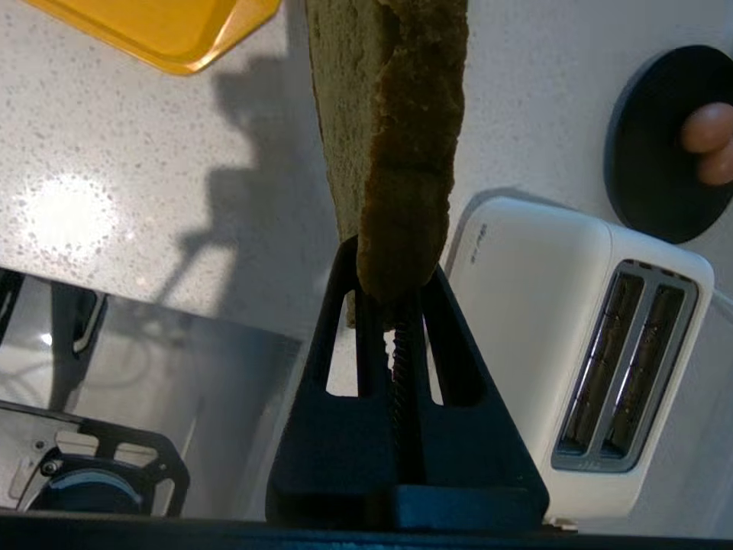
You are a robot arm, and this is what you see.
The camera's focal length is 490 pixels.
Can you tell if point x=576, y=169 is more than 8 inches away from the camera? yes
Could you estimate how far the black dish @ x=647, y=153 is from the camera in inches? 20.8 inches
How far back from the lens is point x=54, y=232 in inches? 13.0 inches
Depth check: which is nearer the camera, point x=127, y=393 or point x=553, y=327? point x=553, y=327
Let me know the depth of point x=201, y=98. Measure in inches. 13.8 inches
